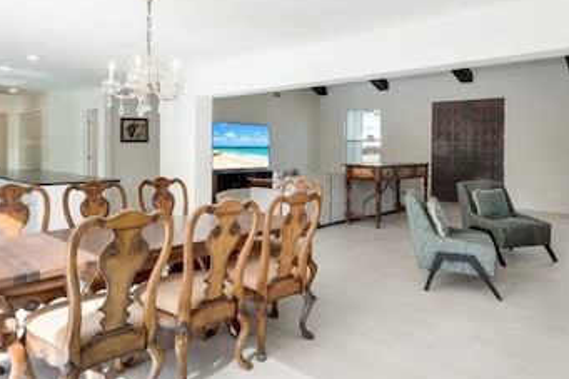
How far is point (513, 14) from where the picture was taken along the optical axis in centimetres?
301

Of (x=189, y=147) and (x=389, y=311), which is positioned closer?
(x=389, y=311)

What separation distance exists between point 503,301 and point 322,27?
275cm

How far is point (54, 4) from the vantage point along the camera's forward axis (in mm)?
3205

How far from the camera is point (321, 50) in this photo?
4380 mm

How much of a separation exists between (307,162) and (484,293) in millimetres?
7661

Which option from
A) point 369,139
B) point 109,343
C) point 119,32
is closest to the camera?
point 109,343

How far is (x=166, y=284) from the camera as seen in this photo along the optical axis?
2681 millimetres

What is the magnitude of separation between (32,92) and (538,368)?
10.0 m

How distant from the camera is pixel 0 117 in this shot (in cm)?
972

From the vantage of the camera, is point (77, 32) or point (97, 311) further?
point (77, 32)

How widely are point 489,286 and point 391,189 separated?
4.37 m

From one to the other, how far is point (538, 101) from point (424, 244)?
581 cm

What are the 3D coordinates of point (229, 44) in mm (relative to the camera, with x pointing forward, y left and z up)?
(4453, 559, 1496)

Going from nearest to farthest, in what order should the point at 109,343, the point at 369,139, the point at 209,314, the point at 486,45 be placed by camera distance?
the point at 109,343 → the point at 209,314 → the point at 486,45 → the point at 369,139

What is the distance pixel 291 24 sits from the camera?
12.1ft

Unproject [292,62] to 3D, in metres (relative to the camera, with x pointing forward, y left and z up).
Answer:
(4.65, -0.09, 1.37)

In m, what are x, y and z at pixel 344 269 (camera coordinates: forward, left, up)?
(4.60, -0.62, -0.80)

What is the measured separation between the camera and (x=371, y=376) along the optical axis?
2.53m

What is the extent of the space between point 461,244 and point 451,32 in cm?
176

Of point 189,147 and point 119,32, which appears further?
point 189,147

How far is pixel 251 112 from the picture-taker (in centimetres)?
973

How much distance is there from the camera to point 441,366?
2650 millimetres
